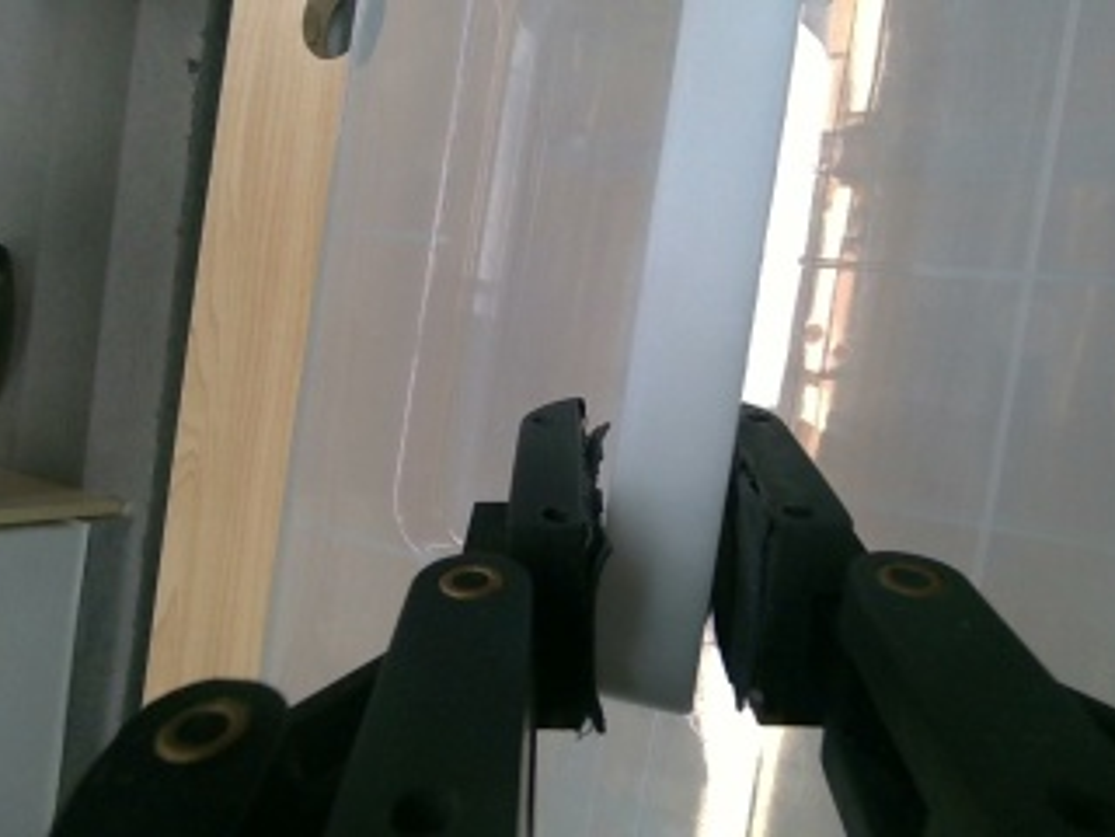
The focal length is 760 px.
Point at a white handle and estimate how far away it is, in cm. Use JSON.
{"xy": [698, 333], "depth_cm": 8.9}
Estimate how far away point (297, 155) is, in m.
0.42
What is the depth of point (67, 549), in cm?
131.1
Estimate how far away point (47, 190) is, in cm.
156.0
